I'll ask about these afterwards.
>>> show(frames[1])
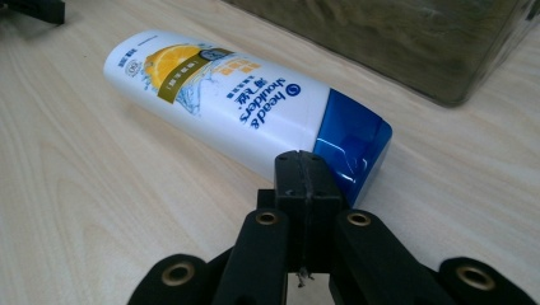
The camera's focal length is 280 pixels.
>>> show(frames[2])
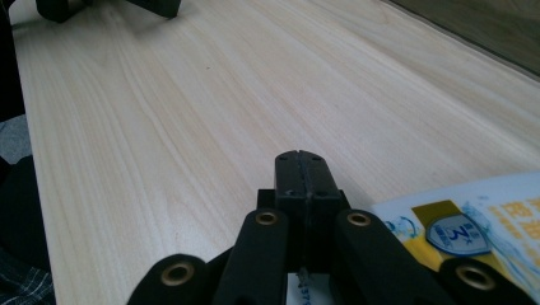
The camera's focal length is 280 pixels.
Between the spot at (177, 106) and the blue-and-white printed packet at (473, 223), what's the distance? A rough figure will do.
165 millimetres.
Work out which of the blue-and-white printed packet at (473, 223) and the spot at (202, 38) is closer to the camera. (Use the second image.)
The blue-and-white printed packet at (473, 223).
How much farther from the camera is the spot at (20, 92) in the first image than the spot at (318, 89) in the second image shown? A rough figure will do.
65 millimetres.
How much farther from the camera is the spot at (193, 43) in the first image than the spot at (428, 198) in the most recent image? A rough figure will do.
40 millimetres.
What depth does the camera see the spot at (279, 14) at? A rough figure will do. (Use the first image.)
200 millimetres.
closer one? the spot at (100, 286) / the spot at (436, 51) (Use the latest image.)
The spot at (100, 286).
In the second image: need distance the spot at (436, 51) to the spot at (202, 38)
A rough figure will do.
157 millimetres.
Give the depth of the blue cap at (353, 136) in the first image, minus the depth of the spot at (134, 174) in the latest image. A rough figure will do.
-68 millimetres.
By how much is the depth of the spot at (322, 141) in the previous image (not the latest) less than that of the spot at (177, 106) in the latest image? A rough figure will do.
86 millimetres.
